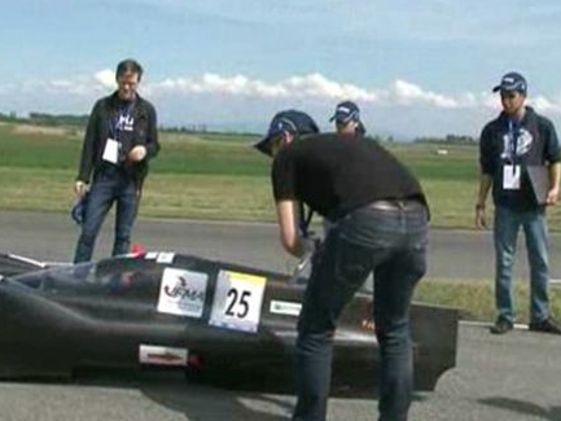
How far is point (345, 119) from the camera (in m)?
5.281
